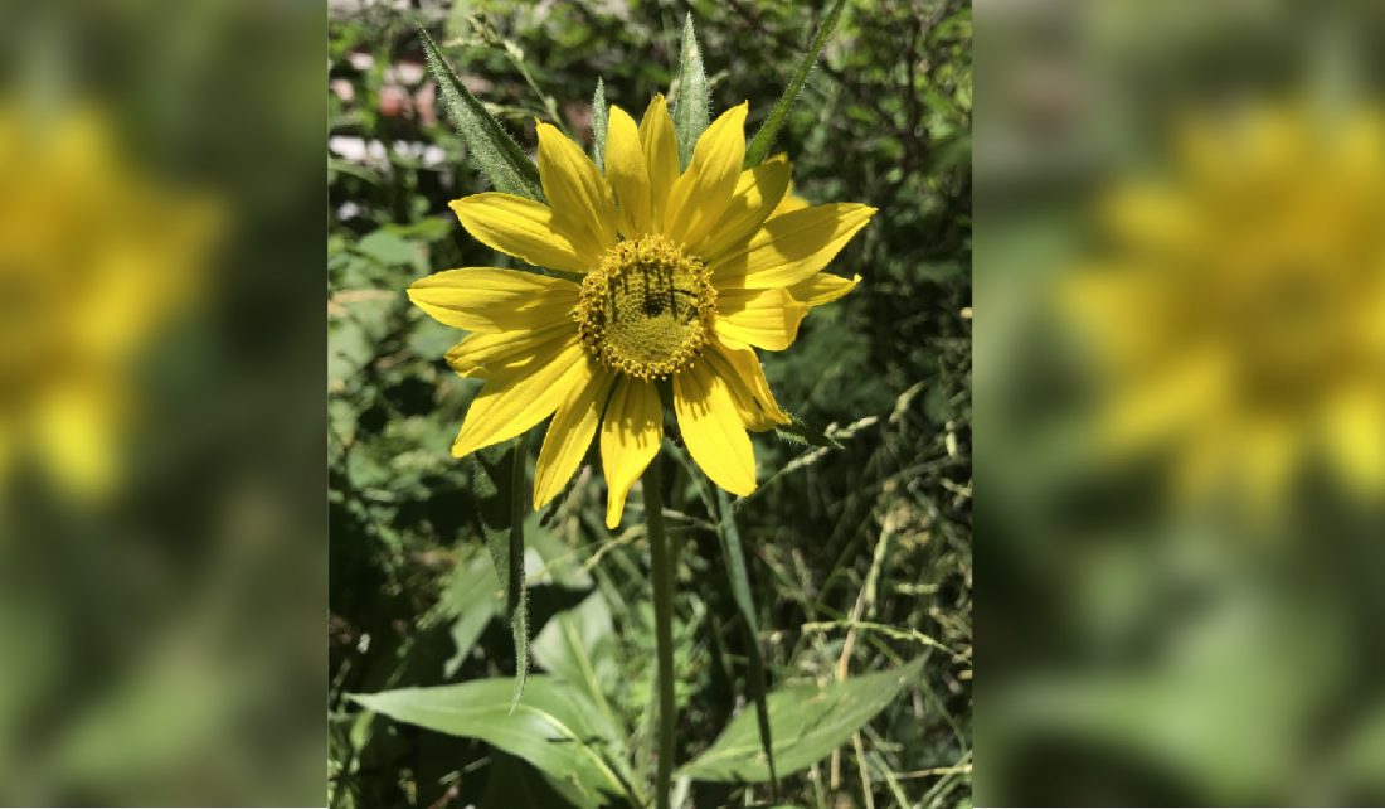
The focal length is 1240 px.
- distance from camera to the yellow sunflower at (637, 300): 24.5 centimetres
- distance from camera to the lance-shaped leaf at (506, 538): 23.8 centimetres
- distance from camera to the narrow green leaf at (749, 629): 29.2 centimetres
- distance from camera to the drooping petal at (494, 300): 24.3 centimetres
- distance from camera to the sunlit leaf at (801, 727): 30.8 centimetres
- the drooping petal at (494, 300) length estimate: 3.3 centimetres
